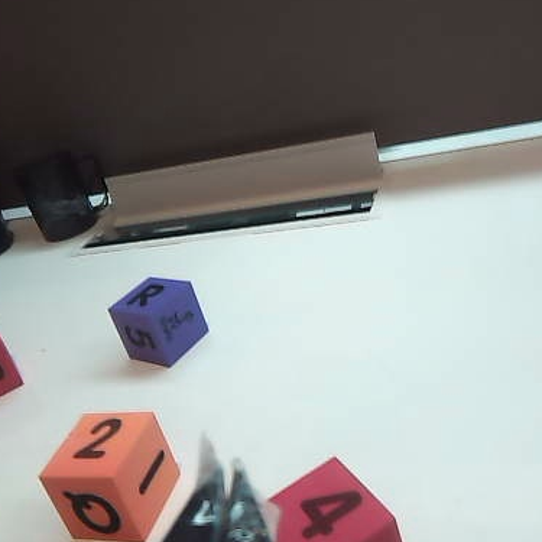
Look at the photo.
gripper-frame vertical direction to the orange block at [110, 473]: down
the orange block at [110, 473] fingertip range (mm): 292
